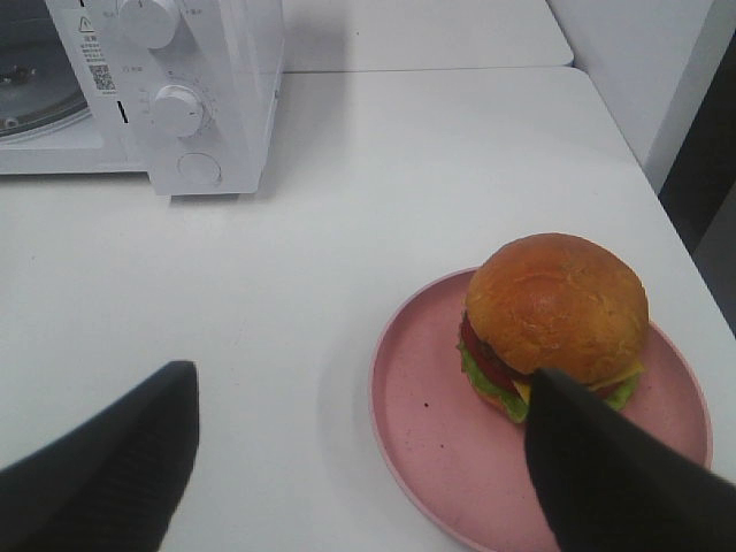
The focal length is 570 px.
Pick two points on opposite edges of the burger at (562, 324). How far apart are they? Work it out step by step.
Physical size ~ 12.1 cm
Edge pixels: (459, 339), (648, 312)
Apparent size = sqrt((648 - 459)**2 + (339 - 312)**2) = 191 px
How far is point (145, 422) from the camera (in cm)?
9.0
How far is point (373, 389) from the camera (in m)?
0.371
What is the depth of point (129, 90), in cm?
43.5
